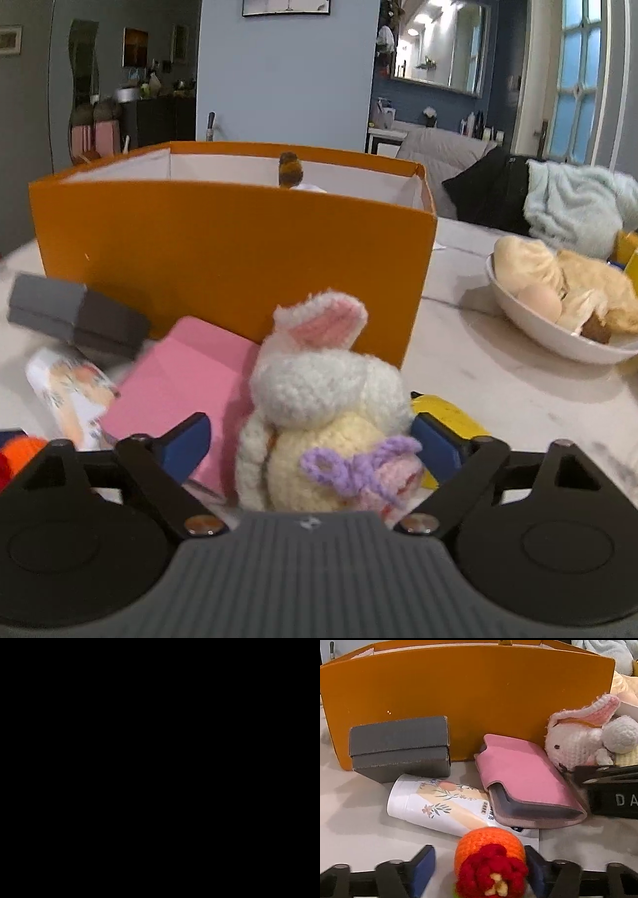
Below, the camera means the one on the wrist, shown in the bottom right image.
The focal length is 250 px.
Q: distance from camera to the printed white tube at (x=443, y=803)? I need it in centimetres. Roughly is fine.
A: 16 cm
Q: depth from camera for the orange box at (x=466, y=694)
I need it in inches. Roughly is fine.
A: 8 in
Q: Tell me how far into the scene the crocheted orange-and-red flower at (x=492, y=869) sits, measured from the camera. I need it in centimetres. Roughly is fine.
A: 10 cm
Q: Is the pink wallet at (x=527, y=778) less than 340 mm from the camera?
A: yes
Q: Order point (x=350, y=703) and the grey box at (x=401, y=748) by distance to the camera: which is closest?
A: the grey box at (x=401, y=748)
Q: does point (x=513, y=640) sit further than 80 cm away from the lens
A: no
